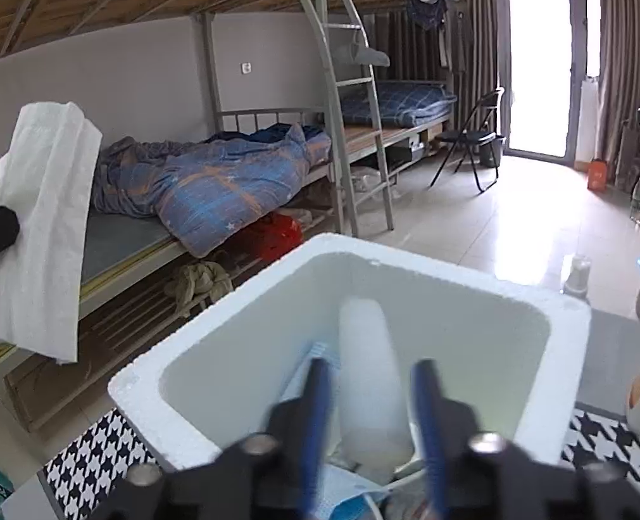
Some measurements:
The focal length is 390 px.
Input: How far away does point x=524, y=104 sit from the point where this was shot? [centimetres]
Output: About 319.6 cm
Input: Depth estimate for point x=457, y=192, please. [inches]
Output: About 107.3 in
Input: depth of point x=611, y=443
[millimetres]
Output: About 232 mm
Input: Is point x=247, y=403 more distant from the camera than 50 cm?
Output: Nope
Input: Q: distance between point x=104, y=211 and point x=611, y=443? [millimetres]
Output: About 2113 mm
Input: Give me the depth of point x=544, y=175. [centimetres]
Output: About 294.6 cm
